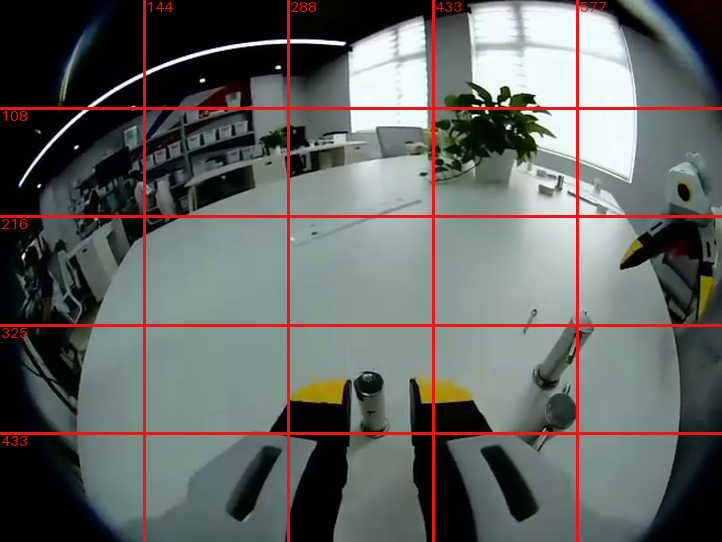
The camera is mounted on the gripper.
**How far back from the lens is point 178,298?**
Roughly 25.0 centimeters.

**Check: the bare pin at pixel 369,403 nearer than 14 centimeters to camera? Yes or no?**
Yes.

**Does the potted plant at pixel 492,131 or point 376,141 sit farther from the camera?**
Point 376,141.

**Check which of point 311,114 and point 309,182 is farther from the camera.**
Point 311,114.

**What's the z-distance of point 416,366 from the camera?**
Roughly 17.6 centimeters.

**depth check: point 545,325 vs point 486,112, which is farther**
Point 486,112.

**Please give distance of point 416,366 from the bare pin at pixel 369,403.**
Roughly 8.2 centimeters.

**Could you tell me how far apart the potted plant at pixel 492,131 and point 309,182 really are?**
Roughly 63.4 centimeters.

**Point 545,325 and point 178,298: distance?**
Roughly 45.5 centimeters.

